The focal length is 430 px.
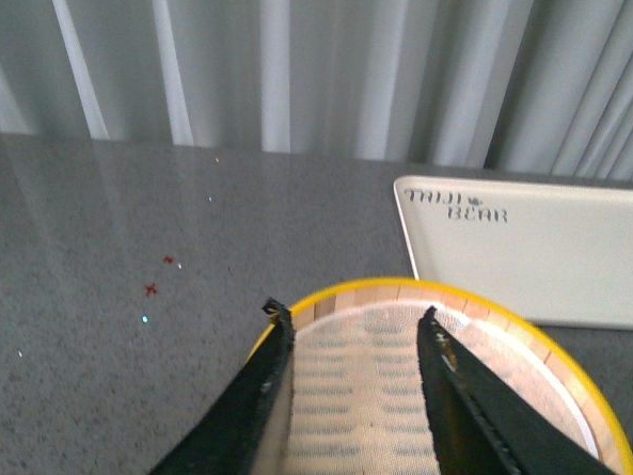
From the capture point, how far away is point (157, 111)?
2.213 ft

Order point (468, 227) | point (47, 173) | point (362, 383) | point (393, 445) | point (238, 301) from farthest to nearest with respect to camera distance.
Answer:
point (47, 173), point (468, 227), point (238, 301), point (362, 383), point (393, 445)

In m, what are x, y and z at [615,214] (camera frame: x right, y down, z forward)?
(0.412, -0.032, 0.586)

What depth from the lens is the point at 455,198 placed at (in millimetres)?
601

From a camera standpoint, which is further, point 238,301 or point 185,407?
point 238,301

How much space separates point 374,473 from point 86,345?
0.814ft

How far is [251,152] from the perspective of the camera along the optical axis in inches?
27.11

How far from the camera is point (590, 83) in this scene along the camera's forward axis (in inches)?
22.98

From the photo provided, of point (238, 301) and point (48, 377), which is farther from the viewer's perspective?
point (238, 301)

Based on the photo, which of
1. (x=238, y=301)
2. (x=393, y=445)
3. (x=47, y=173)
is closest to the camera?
(x=393, y=445)

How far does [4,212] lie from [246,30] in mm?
388

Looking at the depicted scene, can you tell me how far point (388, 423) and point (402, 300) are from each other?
0.097 m

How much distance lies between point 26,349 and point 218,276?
170mm

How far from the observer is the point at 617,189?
0.647 metres

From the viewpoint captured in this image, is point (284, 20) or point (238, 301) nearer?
point (238, 301)

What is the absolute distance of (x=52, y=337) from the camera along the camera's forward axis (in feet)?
1.144

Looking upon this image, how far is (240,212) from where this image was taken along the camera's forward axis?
53.2cm

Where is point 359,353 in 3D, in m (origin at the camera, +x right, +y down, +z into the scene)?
(0.031, 0.086, 0.314)

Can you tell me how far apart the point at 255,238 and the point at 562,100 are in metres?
0.469

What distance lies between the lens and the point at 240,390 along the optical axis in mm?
73

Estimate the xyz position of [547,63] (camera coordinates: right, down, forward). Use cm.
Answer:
(31.8, -24.0, 58.7)

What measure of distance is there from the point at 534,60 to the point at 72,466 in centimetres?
69.4

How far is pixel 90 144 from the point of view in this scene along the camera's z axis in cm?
68.0
